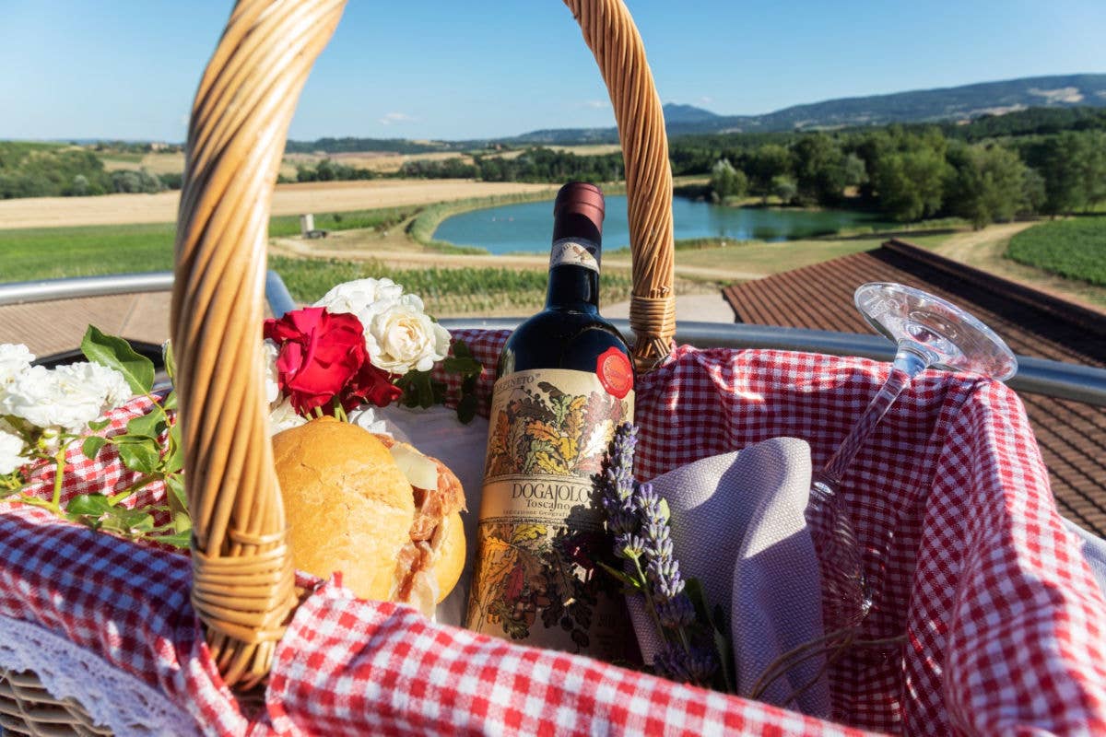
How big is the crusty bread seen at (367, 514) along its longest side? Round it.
I'd guess 0.11 m.
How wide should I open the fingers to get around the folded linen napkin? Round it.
About 0.09 m.
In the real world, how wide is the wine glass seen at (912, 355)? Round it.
0.08 m wide.
